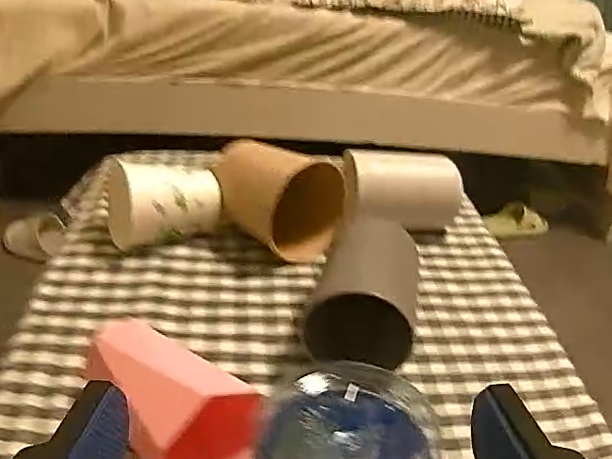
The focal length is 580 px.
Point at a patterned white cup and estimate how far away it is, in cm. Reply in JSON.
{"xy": [161, 199], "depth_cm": 44.2}
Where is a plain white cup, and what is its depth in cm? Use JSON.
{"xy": [405, 190], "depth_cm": 49.4}
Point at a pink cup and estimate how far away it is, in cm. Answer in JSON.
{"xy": [180, 420], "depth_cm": 25.1}
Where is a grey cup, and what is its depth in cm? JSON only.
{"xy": [365, 298], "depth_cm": 36.2}
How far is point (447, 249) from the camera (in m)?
0.51
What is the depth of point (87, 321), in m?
0.39
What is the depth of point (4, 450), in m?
0.28
